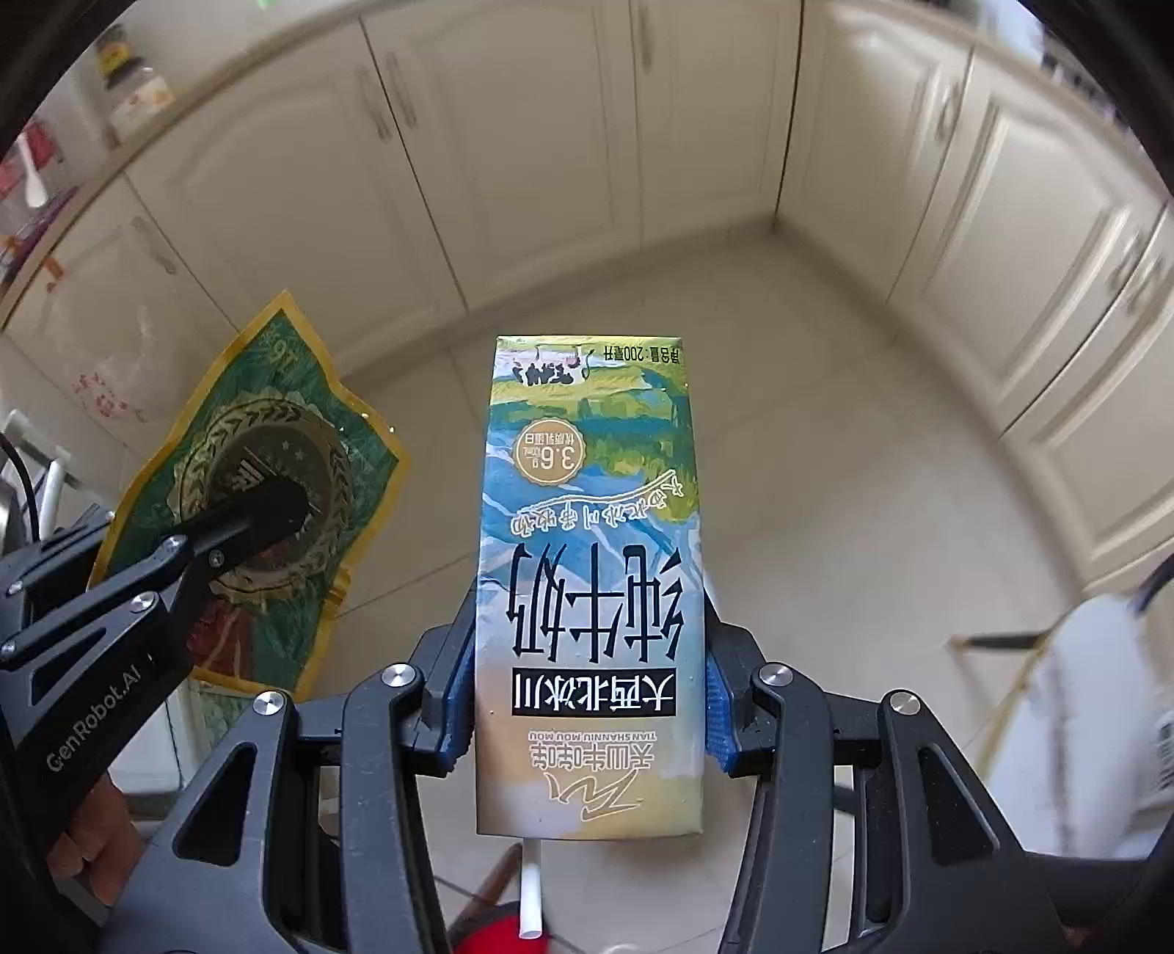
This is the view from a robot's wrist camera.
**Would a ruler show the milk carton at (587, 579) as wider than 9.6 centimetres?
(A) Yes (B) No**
B

